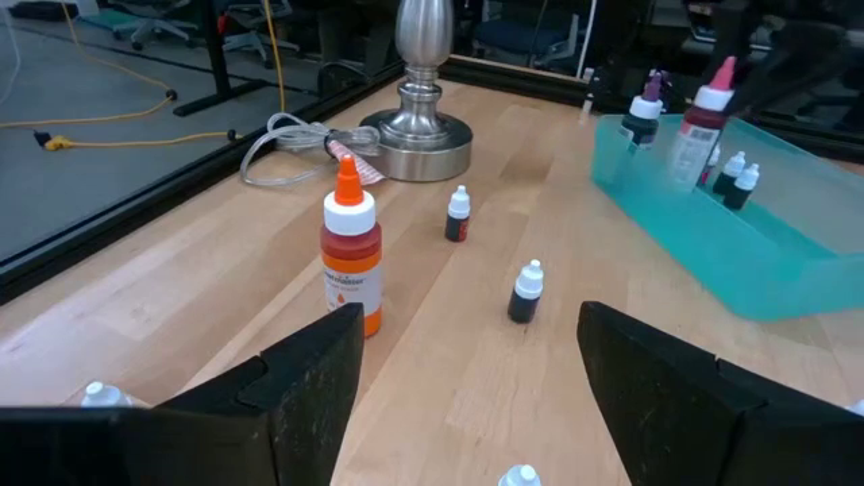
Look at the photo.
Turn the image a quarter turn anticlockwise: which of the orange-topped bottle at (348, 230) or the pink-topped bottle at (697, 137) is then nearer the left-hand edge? the pink-topped bottle
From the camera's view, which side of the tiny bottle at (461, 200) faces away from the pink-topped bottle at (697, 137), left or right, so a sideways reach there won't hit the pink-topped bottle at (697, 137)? left
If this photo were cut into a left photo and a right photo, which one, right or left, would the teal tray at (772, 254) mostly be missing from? left
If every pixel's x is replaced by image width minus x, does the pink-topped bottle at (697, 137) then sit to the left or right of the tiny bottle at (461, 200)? left
